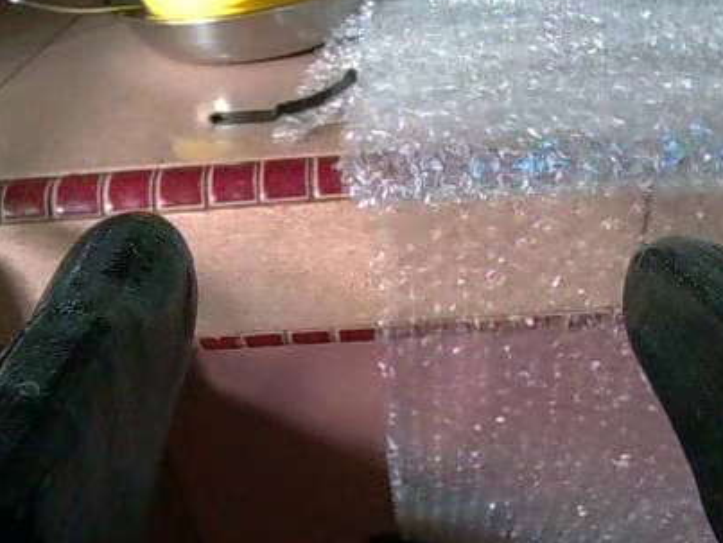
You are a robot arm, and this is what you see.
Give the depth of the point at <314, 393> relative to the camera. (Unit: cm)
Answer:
Its depth is about 35 centimeters.
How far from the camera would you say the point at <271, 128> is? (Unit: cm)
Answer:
Its depth is about 30 centimeters.
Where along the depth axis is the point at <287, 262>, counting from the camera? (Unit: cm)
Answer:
Approximately 28 centimeters.
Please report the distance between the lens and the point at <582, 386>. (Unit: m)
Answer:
I'd say 0.33 meters.
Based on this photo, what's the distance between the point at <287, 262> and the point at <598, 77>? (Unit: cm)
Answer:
Somewhere around 14 centimeters.
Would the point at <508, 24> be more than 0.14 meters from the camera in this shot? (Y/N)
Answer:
Y
